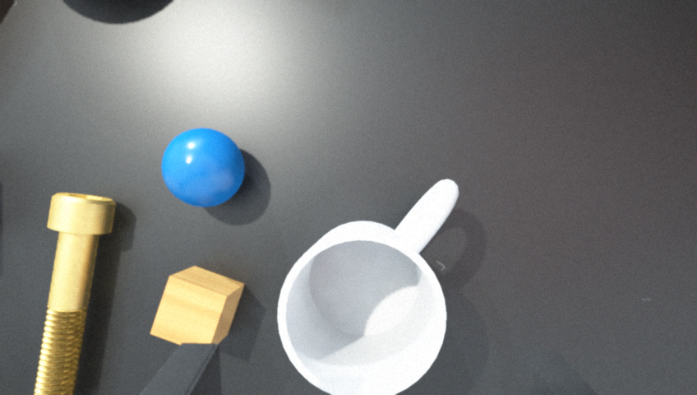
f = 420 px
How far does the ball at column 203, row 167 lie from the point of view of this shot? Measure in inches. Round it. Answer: Approximately 8 in
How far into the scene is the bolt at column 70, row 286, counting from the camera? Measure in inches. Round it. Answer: Approximately 9 in
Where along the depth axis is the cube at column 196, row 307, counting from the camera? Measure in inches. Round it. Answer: Approximately 9 in
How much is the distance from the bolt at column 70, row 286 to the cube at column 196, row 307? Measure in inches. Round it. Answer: Approximately 3 in
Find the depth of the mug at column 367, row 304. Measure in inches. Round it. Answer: Approximately 10 in
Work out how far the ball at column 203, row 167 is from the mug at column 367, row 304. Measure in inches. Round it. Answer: Approximately 5 in
